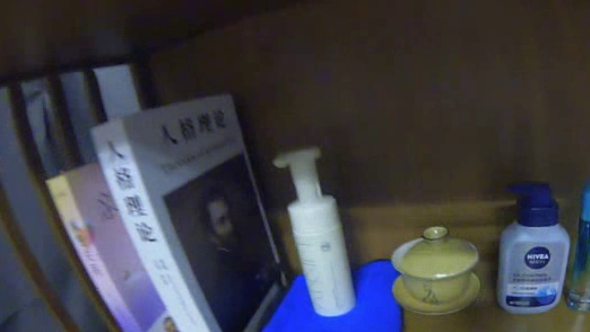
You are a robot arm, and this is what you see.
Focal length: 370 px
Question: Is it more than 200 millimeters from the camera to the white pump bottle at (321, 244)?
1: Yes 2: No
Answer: 1: Yes

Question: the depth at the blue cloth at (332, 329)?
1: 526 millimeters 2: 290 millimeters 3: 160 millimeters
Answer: 2: 290 millimeters

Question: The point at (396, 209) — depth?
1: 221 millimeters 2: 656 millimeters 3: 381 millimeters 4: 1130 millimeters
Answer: 3: 381 millimeters

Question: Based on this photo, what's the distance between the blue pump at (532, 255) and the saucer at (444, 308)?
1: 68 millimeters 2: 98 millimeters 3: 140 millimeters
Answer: 2: 98 millimeters

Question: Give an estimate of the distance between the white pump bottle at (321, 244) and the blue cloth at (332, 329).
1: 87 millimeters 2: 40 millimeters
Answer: 1: 87 millimeters

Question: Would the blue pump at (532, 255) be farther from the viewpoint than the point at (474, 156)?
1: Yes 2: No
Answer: 2: No

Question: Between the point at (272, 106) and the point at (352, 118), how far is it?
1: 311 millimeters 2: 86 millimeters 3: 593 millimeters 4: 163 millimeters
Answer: 2: 86 millimeters

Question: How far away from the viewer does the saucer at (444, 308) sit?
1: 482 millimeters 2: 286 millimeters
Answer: 2: 286 millimeters

